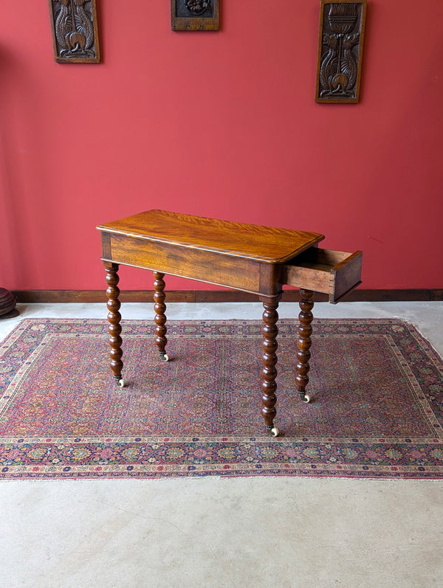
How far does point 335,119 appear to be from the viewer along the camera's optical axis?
12.3ft

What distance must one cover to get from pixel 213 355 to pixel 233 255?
1.16m

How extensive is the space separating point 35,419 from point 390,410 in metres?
1.75

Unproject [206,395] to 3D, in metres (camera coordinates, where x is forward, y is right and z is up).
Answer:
(2.88, -0.08, -0.54)

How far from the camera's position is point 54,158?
385cm

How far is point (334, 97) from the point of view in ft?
12.0

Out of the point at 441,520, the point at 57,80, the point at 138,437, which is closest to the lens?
the point at 441,520

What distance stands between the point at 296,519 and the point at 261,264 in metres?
0.99

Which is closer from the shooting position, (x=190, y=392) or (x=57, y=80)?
(x=190, y=392)

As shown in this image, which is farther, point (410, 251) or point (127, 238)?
point (410, 251)

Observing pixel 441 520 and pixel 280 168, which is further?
pixel 280 168

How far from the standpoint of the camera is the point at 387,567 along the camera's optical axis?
1.84m

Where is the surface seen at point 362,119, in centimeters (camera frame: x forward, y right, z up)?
(374, 97, 119)

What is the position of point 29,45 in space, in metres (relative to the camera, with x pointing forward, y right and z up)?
(3.63, -1.28, 1.65)

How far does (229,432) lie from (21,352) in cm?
150

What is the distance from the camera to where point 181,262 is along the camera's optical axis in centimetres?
246

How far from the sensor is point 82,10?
352cm

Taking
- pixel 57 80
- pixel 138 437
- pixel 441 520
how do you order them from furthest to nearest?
pixel 57 80
pixel 138 437
pixel 441 520

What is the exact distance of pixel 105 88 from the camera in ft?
12.1

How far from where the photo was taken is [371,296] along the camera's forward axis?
13.5 feet

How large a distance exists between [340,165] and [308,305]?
1.65 m

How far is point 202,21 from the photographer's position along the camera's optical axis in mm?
3533

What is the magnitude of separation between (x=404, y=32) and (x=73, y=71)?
2.19 meters
